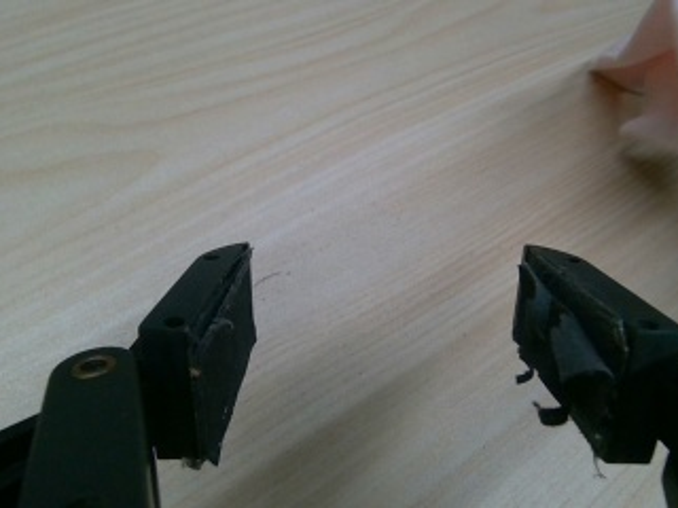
Please give distance of point x=176, y=183 from point x=407, y=274. Use cm.
Answer: 8.2 cm
Where along the depth axis is point x=407, y=274, counting from the camera, in cm?
Answer: Looks like 14.8 cm.
the depth at point x=70, y=197, in cm?
Answer: Somewhere near 14.5 cm.
Please tell me the depth of point x=18, y=94 as seen from the camera. Use cm.
Answer: Roughly 16.2 cm from the viewpoint.
what depth is point x=62, y=202 at
Use cm.
Answer: Somewhere near 14.4 cm.
